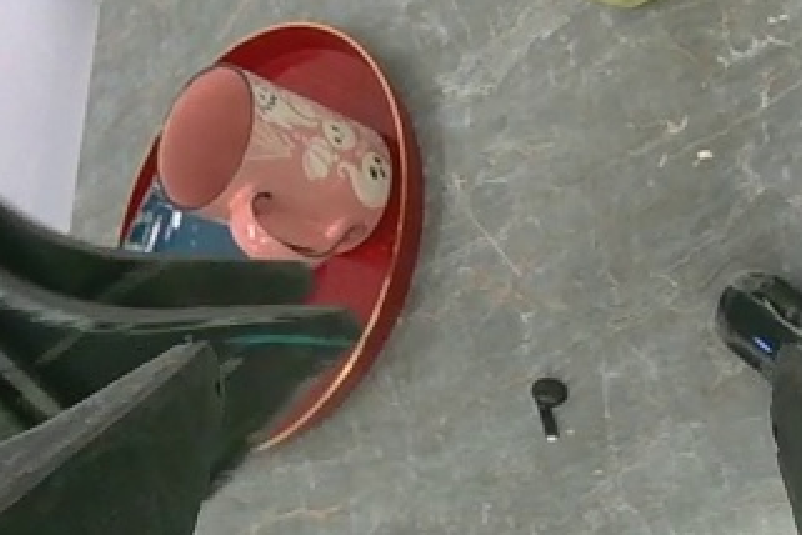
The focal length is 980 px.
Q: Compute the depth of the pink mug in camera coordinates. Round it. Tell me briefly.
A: The pink mug sits about 53 centimetres away.
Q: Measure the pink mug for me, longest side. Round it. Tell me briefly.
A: 14 centimetres or so.
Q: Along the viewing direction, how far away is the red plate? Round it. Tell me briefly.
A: The depth is 70 centimetres.
